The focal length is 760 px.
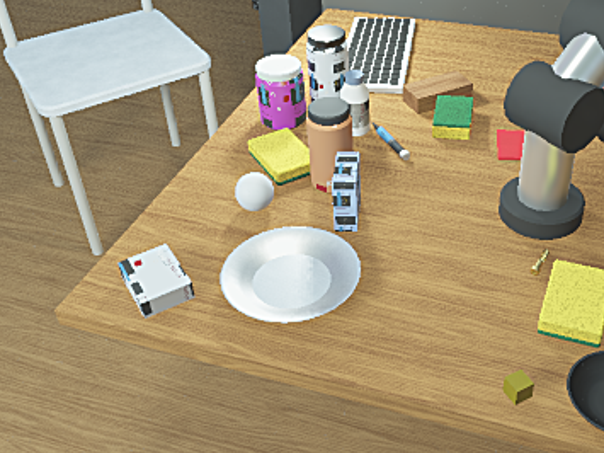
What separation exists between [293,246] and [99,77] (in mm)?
1066

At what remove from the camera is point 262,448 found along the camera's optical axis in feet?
5.234

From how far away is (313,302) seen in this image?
3.233 ft

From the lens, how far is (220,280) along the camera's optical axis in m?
1.008

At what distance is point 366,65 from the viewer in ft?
4.748

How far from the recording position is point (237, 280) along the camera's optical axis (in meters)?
1.018

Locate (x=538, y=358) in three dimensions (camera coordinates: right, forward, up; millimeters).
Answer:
(279, 887, -156)

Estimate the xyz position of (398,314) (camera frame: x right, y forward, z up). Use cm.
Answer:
(12.3, 96.2, -11.1)

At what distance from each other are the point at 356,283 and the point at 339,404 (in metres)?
0.749

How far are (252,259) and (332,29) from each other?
1.465ft

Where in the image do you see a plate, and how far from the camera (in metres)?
[290,275], 1.029 metres

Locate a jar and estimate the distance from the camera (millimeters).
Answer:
(327, 60), 1253 millimeters

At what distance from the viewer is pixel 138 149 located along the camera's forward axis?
8.257 ft

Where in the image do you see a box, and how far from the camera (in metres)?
(346, 191), 1.049 metres

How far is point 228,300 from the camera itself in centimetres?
97.7

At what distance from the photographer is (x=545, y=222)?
102.5cm
